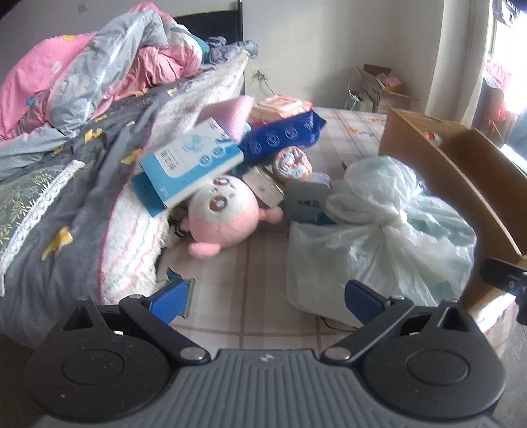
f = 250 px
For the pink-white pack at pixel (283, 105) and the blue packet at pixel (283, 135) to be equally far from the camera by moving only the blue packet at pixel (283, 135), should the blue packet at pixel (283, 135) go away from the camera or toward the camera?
Away from the camera.
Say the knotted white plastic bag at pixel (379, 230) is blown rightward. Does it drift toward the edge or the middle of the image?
The edge.
